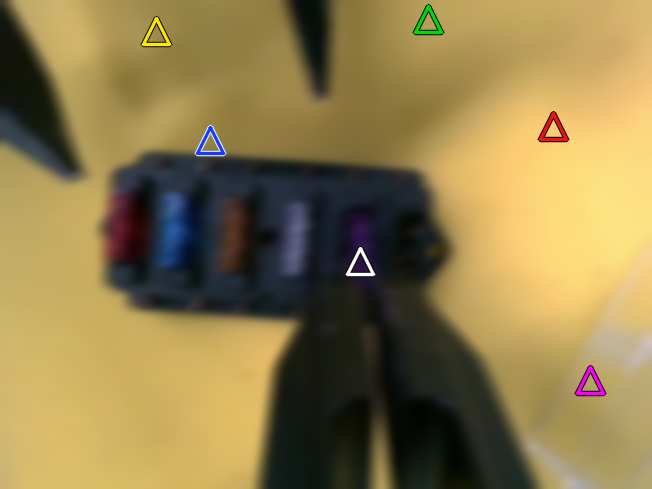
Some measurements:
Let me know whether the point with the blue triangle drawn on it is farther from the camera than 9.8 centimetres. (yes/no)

yes

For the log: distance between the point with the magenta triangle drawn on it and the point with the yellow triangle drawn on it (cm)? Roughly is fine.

around 20 centimetres

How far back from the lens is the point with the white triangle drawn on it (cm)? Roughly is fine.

around 10 centimetres

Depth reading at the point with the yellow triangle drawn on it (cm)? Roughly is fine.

around 14 centimetres

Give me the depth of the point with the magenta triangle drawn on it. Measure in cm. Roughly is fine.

around 14 centimetres

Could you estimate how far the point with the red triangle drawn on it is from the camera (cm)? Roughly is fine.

around 14 centimetres

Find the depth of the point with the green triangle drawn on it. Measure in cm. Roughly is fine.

around 14 centimetres

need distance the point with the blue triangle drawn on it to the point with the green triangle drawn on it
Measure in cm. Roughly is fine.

around 9 centimetres

